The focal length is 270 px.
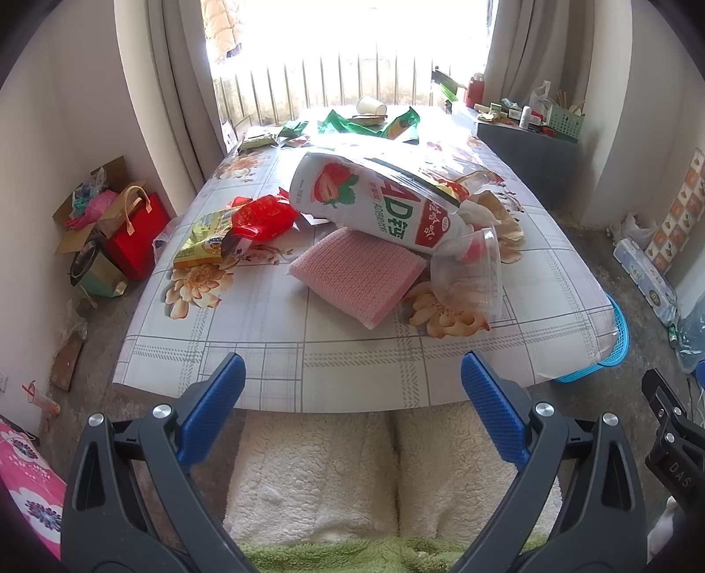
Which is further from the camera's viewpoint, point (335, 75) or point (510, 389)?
point (335, 75)

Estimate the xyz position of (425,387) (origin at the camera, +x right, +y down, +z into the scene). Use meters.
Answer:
(0.056, 0.084, 0.199)

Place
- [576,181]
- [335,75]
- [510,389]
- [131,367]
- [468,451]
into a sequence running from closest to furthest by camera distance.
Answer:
[510,389]
[468,451]
[131,367]
[576,181]
[335,75]

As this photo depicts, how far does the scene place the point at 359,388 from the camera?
20.2cm

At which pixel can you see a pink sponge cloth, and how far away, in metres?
(357, 273), 0.245 metres

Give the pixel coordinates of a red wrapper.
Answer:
(262, 216)

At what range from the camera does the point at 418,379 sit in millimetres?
203

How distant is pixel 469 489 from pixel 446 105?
1.720 meters

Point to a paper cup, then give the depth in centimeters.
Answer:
(370,106), 74.1 centimeters

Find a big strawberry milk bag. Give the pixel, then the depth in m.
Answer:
(375,203), 0.229 m

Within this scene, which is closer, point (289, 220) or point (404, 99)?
point (289, 220)

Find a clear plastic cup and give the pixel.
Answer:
(472, 273)

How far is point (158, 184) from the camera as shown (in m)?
0.958

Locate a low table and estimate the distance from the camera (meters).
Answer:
[282, 375], 0.211 meters

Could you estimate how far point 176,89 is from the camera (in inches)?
32.92

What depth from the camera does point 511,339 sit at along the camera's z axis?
217 millimetres

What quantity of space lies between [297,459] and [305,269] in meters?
0.173

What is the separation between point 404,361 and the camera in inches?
8.46

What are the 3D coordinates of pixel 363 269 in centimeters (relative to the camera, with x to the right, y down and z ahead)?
(0.8, -1.0, 24.6)

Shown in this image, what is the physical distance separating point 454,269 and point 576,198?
142.0cm

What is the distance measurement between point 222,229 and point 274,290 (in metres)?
0.119

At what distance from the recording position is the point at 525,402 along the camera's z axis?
0.228ft

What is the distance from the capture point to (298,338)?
23.3 cm
